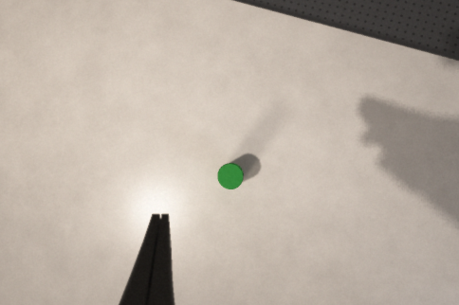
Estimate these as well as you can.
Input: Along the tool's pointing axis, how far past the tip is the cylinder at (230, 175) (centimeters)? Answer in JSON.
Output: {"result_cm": 20.8}
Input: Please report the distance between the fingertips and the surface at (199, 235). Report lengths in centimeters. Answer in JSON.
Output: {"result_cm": 35.4}
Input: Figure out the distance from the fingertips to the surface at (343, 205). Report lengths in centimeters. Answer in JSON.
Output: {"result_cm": 37.9}
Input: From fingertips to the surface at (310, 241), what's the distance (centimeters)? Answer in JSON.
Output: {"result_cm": 37.0}
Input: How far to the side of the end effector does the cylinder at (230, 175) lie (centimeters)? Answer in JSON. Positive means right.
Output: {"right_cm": 5.3}
